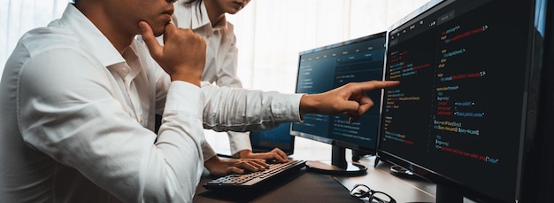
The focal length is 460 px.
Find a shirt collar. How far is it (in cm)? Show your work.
Location: (90, 36)
Opposite edges: (65, 8), (116, 63)
Size in the image = √((116 - 65)² + (63 - 8)²) = 75 px
True size ≈ 17.2 cm
Distance = focal length · true size / size in the image = 460 · 17.2 / 75 = 105.5 cm
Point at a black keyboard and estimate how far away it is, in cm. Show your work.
Location: (255, 177)
Opposite edges: (205, 188), (304, 165)
Size in the image = √((304 - 205)² + (188 - 165)²) = 102 px
True size ≈ 27.8 cm
Distance = focal length · true size / size in the image = 460 · 27.8 / 102 = 125.4 cm
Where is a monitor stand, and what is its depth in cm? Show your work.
Location: (337, 165)
Opposite edges: (306, 162), (366, 167)
Size in the image = √((366 - 306)² + (167 - 162)²) = 60 px
True size ≈ 21.5 cm
Distance = focal length · true size / size in the image = 460 · 21.5 / 60 = 164.8 cm
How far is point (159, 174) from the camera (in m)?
0.891
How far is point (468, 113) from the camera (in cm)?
91.1
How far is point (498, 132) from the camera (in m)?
0.828
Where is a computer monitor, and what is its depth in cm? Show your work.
Location: (329, 78)
Opposite edges: (334, 172), (347, 41)
Size in the image = √((347 - 334)² + (172 - 41)²) = 132 px
True size ≈ 45.4 cm
Distance = focal length · true size / size in the image = 460 · 45.4 / 132 = 158.2 cm
